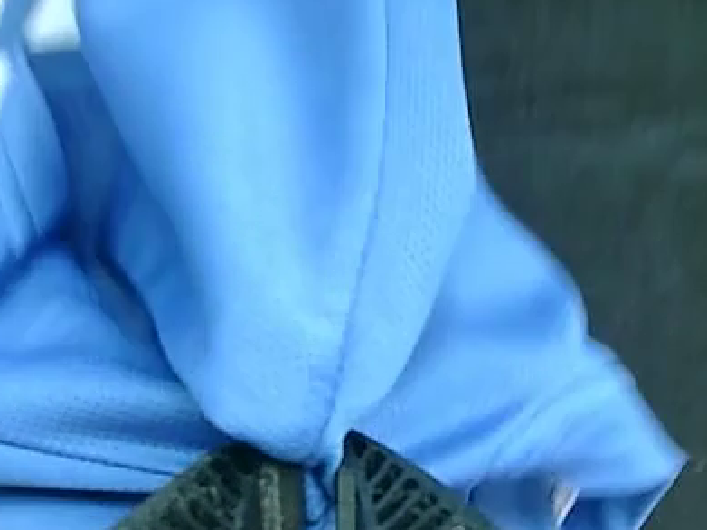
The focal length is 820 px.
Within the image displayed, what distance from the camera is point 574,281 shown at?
0.192 meters

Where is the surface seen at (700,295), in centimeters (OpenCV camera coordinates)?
(8.0, 0.7, 19.1)

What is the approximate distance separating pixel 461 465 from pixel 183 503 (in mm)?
51

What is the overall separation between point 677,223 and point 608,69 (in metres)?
0.039

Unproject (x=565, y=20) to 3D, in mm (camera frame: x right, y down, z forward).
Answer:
(48, -56, 194)

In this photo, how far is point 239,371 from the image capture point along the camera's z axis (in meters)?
0.121

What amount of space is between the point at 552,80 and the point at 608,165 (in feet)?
0.077

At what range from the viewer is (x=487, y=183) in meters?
0.193

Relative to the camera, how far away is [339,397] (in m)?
0.127

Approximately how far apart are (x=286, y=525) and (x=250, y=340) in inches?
1.11

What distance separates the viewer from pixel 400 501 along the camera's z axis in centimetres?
10.8

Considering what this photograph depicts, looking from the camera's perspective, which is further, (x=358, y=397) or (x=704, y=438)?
(x=704, y=438)

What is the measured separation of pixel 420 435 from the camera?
5.38 inches

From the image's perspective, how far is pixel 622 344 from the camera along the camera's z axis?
0.191 metres

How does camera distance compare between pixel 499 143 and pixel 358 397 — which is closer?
pixel 358 397

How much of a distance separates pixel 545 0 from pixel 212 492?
13.9 centimetres

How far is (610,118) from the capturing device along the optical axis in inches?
7.59

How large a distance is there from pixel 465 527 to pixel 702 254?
0.384 ft

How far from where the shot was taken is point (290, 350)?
0.123 metres

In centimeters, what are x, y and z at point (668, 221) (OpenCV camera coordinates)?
(7.2, -1.0, 19.2)
